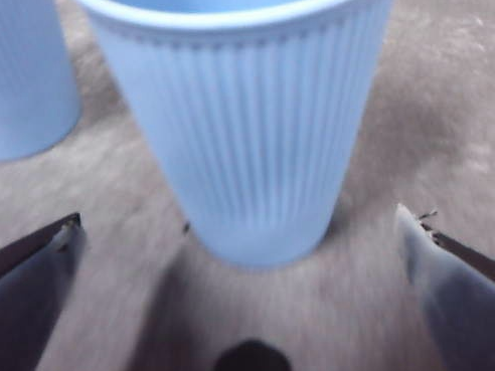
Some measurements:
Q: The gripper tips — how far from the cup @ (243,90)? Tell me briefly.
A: Straight-line range from the fingertips to the cup @ (243,90): 55 mm.
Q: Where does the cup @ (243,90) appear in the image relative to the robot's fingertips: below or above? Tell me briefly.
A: In the image, the cup @ (243,90) is above the robot's fingertips.
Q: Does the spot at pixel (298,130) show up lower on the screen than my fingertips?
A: No.
